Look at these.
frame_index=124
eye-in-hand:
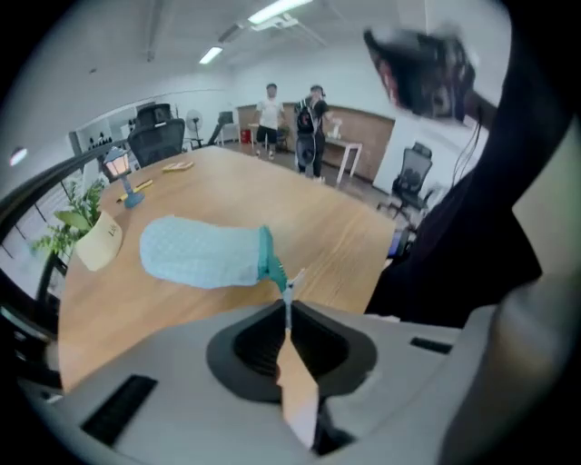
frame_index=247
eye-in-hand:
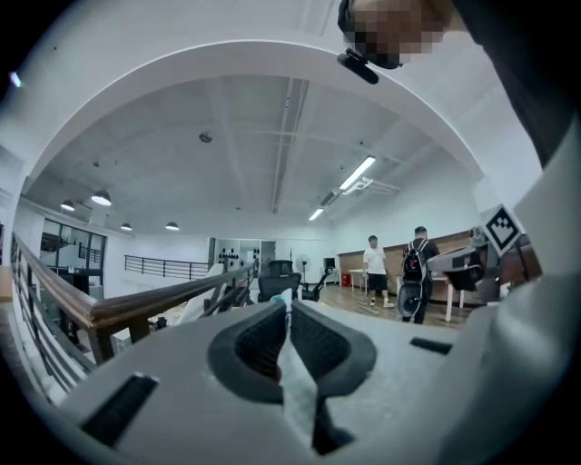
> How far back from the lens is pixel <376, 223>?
I'd say 3797 mm.
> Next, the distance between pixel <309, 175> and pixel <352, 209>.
Somewhere around 2457 mm.
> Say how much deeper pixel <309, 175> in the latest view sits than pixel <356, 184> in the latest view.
That's about 643 mm.
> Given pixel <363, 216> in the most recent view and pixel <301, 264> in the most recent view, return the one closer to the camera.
Pixel <363, 216> in the most recent view, it seems.
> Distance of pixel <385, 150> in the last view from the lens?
It's about 2218 mm away.
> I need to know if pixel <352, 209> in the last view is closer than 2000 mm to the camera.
no
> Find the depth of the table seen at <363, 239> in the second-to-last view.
Roughly 269 mm from the viewpoint.
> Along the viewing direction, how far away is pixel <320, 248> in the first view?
Roughly 241 mm.
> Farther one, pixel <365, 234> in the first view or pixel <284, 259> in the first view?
Pixel <365, 234> in the first view is the more distant one.
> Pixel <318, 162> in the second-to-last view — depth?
Looks like 2139 mm.
